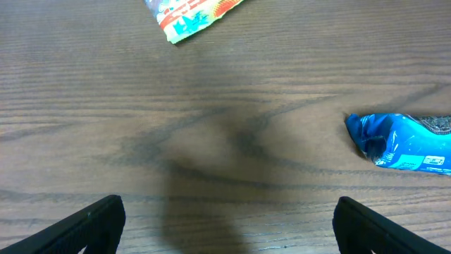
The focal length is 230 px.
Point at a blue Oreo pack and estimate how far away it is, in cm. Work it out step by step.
Pixel: (404, 141)
Edge pixels: (397, 168), (399, 114)
Span in the image = sqrt((399 - 397)^2 + (168 - 114)^2) = 54 px
Actual span ≈ 4.0 cm
Depth = focal length * actual span / span in the image = 230 * 4.0 / 54 = 17.0 cm
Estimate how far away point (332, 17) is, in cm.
25.4
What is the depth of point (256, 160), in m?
0.200
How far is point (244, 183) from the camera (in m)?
0.194
